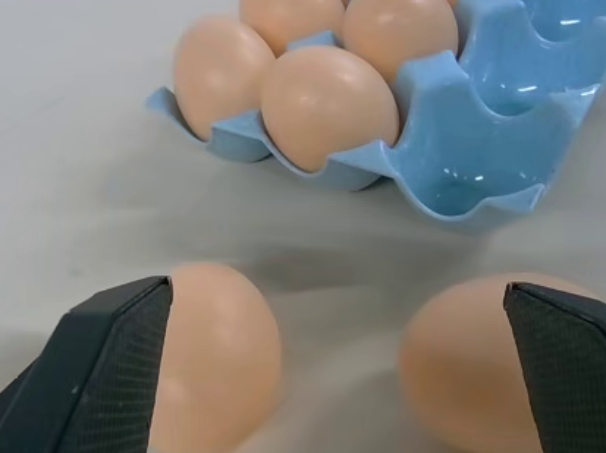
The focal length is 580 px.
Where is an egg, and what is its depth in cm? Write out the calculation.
Location: (222, 62)
Edge pixels: (176, 96), (263, 41)
Span in pixels = √((263 − 176)² + (96 − 41)²) = 103 px
Physical span ≈ 3.7 cm
Depth = focal length × physical span ÷ span in pixels = 580 × 3.7 ÷ 103 = 20.8 cm
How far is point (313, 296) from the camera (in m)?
0.170
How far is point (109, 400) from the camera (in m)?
0.070
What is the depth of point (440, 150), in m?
0.183
